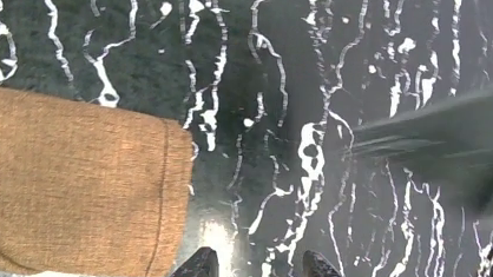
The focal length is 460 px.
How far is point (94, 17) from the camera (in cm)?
25.4
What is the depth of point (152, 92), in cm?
27.9
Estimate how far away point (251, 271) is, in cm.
33.8
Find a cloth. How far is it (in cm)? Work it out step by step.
Position in the image: (12, 180)
Edges: (27, 272), (43, 94)
Size in pixels = sqrt((43 - 27)^2 + (272 - 94)^2) = 179 px
True size ≈ 8.9 cm
Distance from the camera = focal length * true size / size in pixels = 460 * 8.9 / 179 = 22.9 cm
